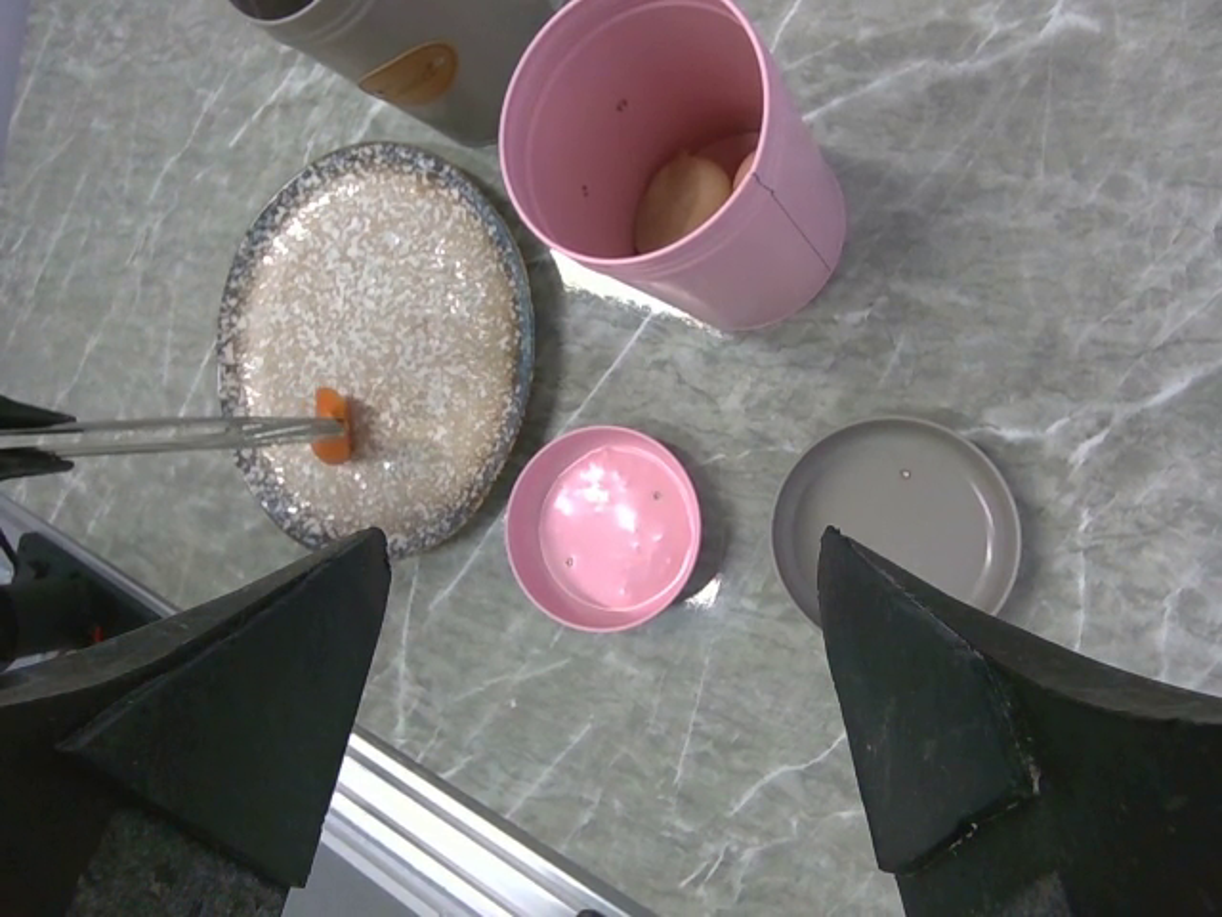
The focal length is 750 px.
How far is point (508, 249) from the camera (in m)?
0.448
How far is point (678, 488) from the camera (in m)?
0.418
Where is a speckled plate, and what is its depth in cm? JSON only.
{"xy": [382, 287], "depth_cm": 50.0}
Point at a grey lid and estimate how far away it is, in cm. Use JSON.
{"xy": [898, 520], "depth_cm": 37.0}
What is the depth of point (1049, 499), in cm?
34.7
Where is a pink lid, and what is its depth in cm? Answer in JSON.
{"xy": [602, 530], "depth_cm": 43.1}
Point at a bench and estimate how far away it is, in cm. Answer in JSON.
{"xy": [1070, 230], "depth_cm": 34.2}
